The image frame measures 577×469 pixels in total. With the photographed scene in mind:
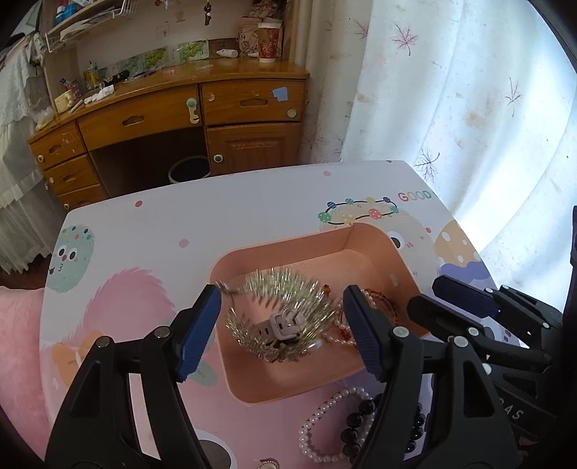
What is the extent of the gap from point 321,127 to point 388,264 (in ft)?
1.682

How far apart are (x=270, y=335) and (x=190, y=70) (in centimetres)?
83.8

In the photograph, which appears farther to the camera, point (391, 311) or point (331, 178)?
point (331, 178)

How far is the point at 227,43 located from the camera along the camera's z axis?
0.807m

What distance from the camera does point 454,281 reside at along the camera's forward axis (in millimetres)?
128

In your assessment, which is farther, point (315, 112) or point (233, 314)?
point (315, 112)

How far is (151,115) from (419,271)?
2.659 feet

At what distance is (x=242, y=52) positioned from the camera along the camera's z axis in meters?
0.796

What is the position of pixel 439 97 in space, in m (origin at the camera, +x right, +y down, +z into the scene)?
(0.280, -0.231, 0.271)

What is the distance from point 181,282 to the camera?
214 mm

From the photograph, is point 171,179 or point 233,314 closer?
point 233,314

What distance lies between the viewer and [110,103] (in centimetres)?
47.6

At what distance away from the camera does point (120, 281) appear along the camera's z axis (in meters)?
0.202

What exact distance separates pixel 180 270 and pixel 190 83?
59.7 centimetres

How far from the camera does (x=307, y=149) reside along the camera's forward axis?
2.490 feet

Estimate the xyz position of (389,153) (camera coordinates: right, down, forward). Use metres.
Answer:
(0.238, -0.161, 0.435)

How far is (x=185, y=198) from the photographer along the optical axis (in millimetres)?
292

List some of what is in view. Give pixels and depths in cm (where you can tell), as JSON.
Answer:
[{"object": "white watch", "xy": [285, 323], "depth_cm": 18.2}, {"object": "small ring", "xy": [269, 464]}, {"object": "pink tray", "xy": [368, 245], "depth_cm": 23.2}, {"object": "gold leaf tiara comb", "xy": [289, 299], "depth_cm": 20.7}, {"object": "wooden desk", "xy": [173, 108], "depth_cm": 58.0}, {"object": "white curtain", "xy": [451, 90]}]
